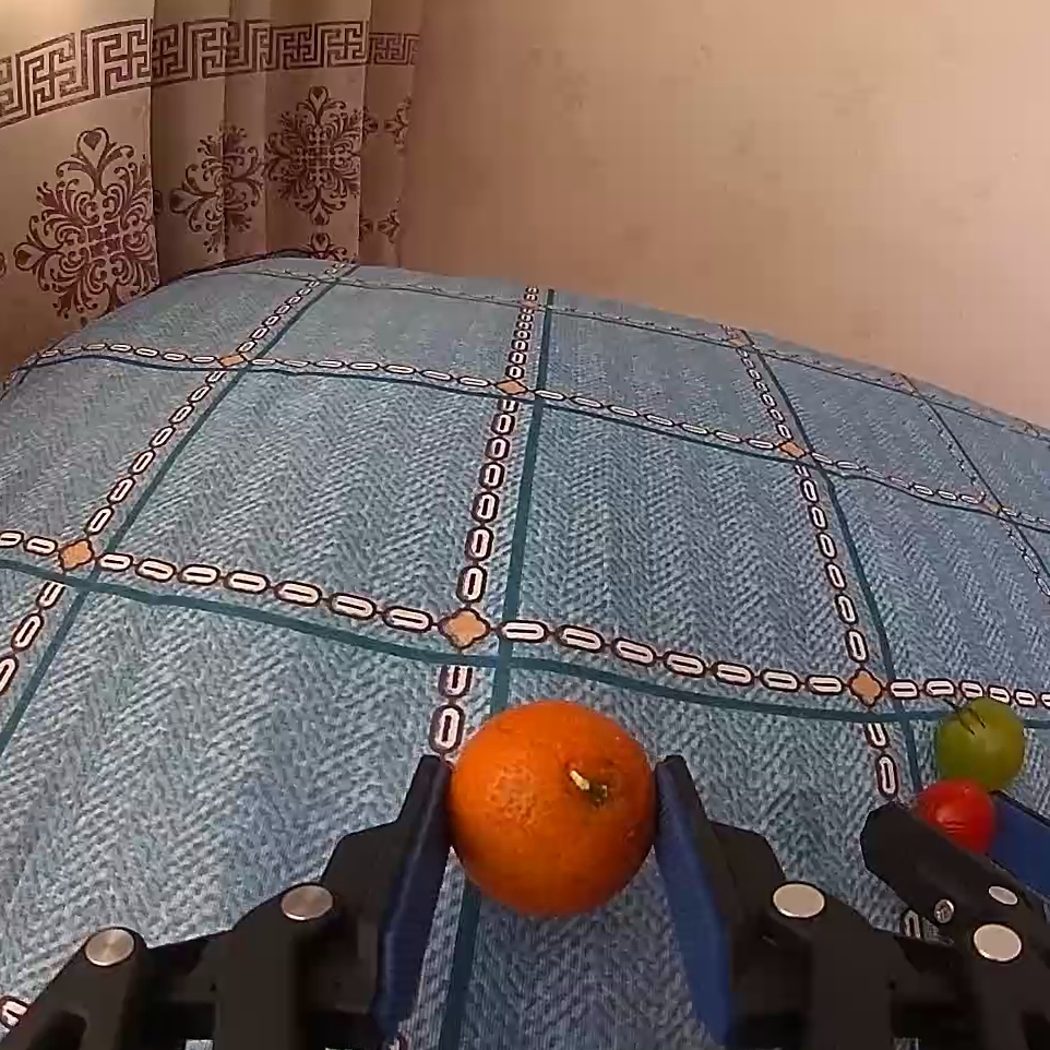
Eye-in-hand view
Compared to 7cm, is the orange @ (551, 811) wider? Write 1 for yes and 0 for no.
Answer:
0
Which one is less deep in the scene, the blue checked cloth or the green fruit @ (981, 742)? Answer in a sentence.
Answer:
When the blue checked cloth and the green fruit @ (981, 742) are compared by distance to the camera, the closer is the green fruit.
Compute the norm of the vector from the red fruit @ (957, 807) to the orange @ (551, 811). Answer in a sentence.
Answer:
The Euclidean distance from the red fruit @ (957, 807) to the orange @ (551, 811) measures 11.9cm.
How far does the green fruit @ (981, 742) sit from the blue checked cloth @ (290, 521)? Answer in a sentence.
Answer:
The blue checked cloth @ (290, 521) and the green fruit @ (981, 742) sit about 21.8cm from each other.
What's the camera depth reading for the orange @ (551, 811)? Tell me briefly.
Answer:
The orange @ (551, 811) sits 10.3cm from the camera.
